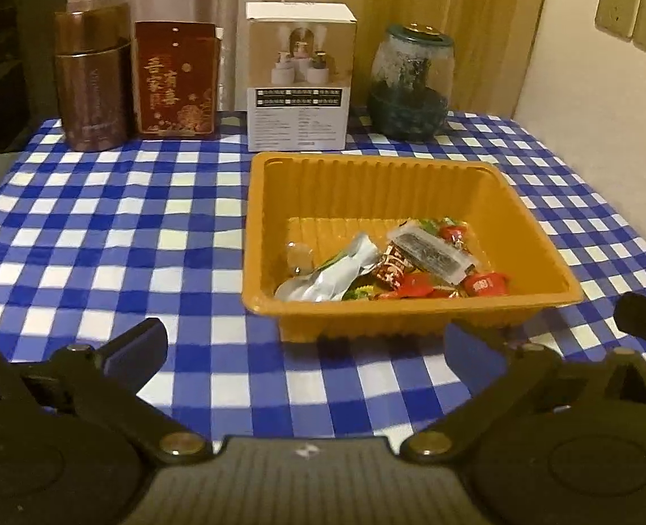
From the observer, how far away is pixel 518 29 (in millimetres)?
633

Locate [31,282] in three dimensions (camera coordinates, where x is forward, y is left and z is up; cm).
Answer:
(32.4, 26.8, -2.5)

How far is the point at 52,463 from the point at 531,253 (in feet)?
1.311

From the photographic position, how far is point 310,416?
0.941 ft

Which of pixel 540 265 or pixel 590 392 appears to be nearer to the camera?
pixel 590 392

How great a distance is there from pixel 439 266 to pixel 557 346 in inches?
5.52

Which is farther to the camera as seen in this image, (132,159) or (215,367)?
(132,159)

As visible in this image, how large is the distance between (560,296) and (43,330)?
1.390 ft

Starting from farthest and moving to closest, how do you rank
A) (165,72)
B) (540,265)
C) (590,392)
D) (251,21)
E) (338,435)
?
1. (165,72)
2. (251,21)
3. (540,265)
4. (338,435)
5. (590,392)

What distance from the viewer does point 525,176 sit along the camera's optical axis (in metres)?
0.586

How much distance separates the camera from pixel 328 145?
56.4 cm

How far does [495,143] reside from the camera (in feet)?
2.153

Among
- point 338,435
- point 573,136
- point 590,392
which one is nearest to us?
point 590,392

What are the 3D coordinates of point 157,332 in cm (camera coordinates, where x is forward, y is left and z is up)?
(12.2, 5.0, -2.2)

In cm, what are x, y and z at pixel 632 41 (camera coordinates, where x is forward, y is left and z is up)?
(44.1, -47.3, 31.3)

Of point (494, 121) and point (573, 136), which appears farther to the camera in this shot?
point (494, 121)

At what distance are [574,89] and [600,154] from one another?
126 mm

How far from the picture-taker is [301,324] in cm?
31.3

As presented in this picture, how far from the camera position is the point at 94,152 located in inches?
19.61

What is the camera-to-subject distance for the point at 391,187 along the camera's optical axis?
447mm

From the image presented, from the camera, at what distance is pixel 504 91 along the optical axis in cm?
72.2

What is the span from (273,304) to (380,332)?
4.16 inches

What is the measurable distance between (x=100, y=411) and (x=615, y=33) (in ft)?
2.431
